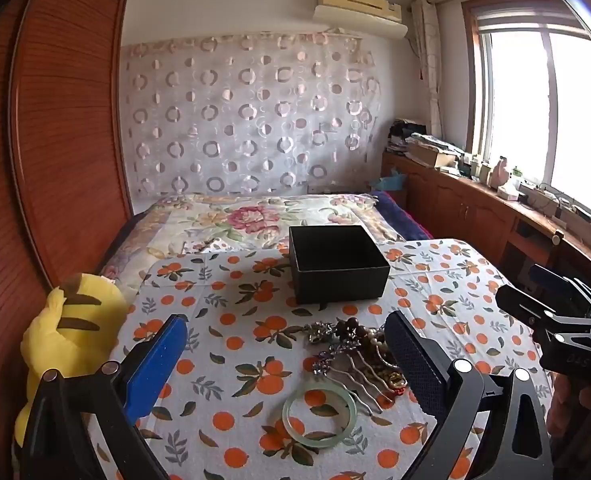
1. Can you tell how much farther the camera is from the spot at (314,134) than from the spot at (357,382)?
Close to 6.0 feet.
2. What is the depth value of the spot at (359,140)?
Around 6.9 feet.
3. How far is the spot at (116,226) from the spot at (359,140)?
About 6.7 feet.
